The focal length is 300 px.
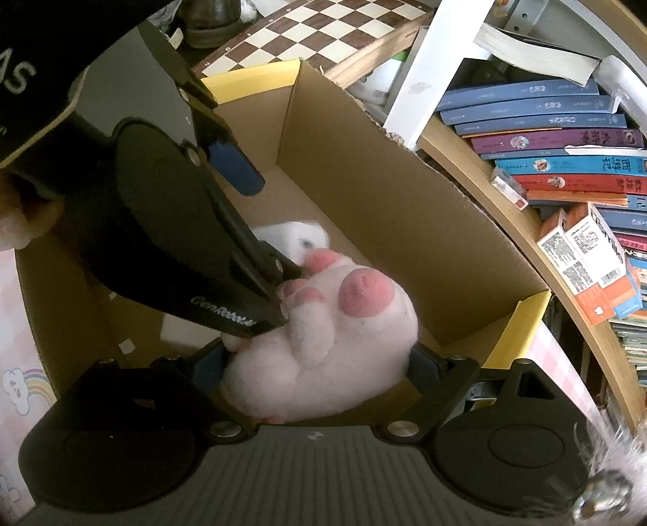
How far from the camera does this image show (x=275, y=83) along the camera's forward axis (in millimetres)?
191

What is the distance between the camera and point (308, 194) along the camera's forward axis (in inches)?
10.66

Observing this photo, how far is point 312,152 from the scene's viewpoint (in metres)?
0.235

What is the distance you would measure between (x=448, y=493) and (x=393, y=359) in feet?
0.248

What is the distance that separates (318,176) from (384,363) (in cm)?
17.7

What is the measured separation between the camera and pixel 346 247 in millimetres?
258

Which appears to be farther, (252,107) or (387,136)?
(252,107)

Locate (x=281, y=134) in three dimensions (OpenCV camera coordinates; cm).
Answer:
(-2.7, -12.1, 25.0)

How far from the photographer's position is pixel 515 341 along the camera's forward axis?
0.123m

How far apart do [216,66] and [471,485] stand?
380mm

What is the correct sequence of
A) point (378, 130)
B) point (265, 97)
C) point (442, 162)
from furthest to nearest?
point (442, 162) → point (265, 97) → point (378, 130)

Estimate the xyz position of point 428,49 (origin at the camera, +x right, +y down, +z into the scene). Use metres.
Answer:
(0.112, -0.213, 0.219)

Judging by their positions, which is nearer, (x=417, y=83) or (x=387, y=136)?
(x=387, y=136)

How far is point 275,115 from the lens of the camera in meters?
0.224

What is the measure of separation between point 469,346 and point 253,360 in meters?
0.145

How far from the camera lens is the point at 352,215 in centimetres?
24.0

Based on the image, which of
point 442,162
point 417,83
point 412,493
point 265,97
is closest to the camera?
point 412,493

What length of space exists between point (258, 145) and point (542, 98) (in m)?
0.317

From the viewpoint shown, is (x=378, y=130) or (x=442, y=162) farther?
(x=442, y=162)

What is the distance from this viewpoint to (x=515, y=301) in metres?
0.155

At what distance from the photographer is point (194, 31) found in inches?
10.86

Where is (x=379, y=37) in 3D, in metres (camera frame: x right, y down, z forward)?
(0.071, -0.248, 0.248)

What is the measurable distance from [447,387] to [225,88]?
201 millimetres
